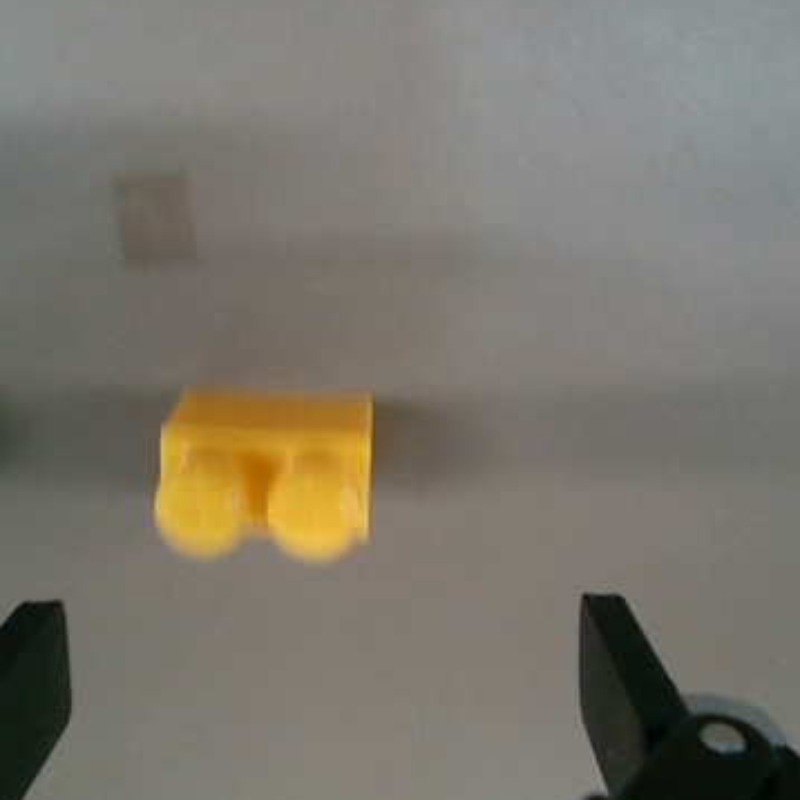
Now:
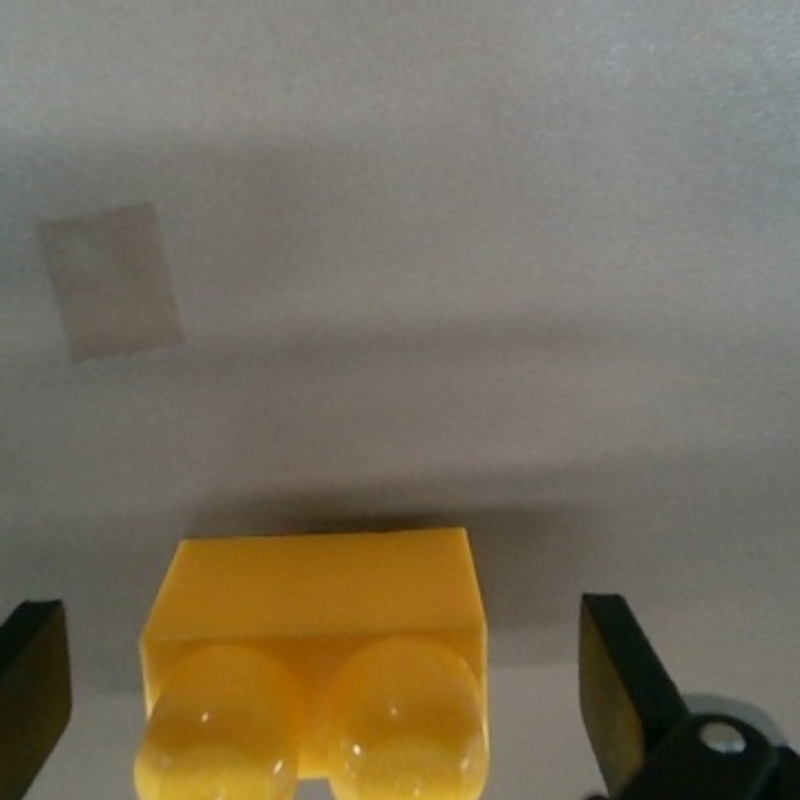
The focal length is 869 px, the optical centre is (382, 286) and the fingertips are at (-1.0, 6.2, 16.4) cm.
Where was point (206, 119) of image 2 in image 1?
[224, 115]
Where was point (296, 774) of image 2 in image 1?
[249, 516]
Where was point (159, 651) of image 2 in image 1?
[172, 436]
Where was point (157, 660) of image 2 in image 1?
[170, 441]
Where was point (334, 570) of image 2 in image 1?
[284, 404]
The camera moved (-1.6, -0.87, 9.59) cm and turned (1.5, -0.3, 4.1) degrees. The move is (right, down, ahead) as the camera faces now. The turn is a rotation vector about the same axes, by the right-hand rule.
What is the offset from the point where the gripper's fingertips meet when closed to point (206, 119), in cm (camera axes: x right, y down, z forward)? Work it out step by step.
Same point in image 1: (224, 115)
Lens distortion: small
Without the rotation = (224, 115) rotated by (-1.5, 0.3, -4.1) degrees = (218, 150)
Disparity in y = 150 - 119 = 31 px
Pixels from centre = 150 - 286 = -136 px
Depth = (focal length * move down - pixels from centre * move ahead) / disparity = (869 * (-0.87) - (-136) * 9.59) / 31 = (-756.03 - (-1304.24)) / 31 = 548.21 / 31 = 17.7 cm
Right of the camera = (x - centre x) * depth / focal length = (206 - 382) * 17.7 / 869 = -3.6 cm
Down from the camera = (y - centre y) * depth / focal length = (119 - 286) * 17.7 / 869 = -3.4 cm
From the fingertips = (right, down, depth) - fingertips = (-3.6, -3.4, 17.7) - (-1.0, 6.2, 16.4) = (-2.6, -9.6, 1.3) cm
Between the fingers? no
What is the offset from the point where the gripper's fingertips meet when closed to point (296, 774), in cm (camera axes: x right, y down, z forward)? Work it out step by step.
Same point in image 1: (249, 516)
Lens distortion: small
Without the rotation = (249, 516) rotated by (-1.5, 0.3, -4.1) degrees = (270, 549)
Disparity in y = 549 - 774 = -225 px
Pixels from centre = 549 - 286 = 263 px
Depth = (focal length * move down - pixels from centre * move ahead) / disparity = (869 * (-0.87) - 263 * 9.59) / (-225) = (-756.03 - 2522.17) / (-225) = -3278.2 / (-225) = 14.6 cm
Right of the camera = (x - centre x) * depth / focal length = (296 - 382) * 14.6 / 869 = -1.4 cm
Down from the camera = (y - centre y) * depth / focal length = (774 - 286) * 14.6 / 869 = 8.2 cm
From the fingertips = (right, down, depth) - fingertips = (-1.4, 8.2, 14.6) - (-1.0, 6.2, 16.4) = (-0.4, 2.0, -1.8) cm
Between the fingers? no
